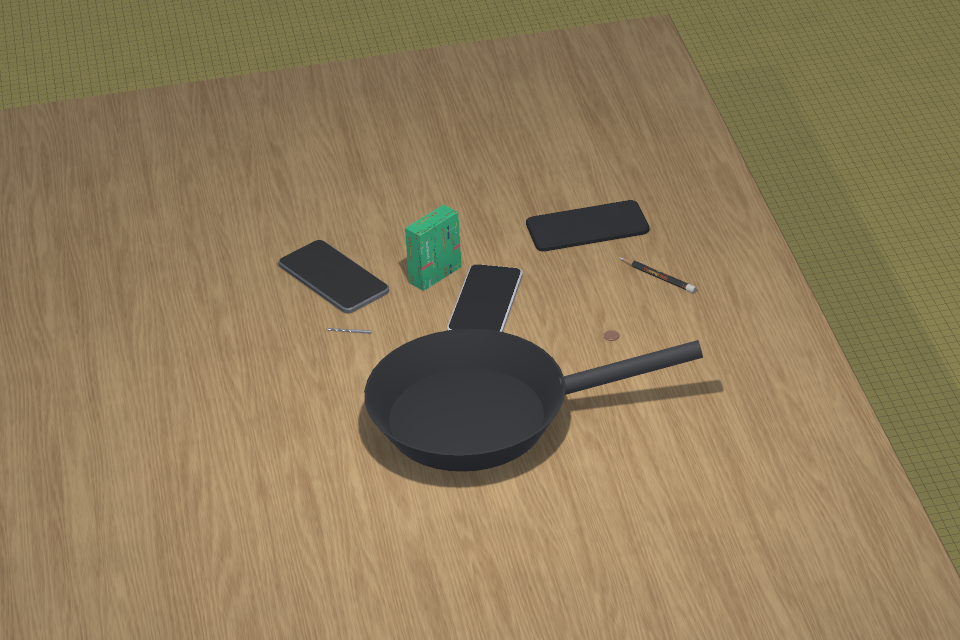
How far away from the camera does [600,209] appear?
3385 millimetres

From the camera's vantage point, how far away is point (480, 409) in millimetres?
3069

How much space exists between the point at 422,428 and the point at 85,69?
7.541 ft

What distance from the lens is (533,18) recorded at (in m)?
5.21

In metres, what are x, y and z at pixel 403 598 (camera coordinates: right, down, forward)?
(-0.084, 0.307, 2.819)

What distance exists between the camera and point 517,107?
3.61m

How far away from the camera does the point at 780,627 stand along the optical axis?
2.76 meters

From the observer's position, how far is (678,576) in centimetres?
282.7

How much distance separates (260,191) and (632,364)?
684 mm

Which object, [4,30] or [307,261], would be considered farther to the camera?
[4,30]

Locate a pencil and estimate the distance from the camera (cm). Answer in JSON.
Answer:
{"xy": [661, 275], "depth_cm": 326.2}

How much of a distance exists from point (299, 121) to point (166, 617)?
39.51 inches

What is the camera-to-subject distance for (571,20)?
520.0 centimetres

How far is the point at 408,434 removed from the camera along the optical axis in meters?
3.04

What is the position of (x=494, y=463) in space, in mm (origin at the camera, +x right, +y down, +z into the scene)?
(17, 167, 2979)

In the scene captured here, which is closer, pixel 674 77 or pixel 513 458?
pixel 513 458

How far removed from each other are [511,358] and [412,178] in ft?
1.49

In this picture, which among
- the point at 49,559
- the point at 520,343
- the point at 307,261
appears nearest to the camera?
the point at 49,559
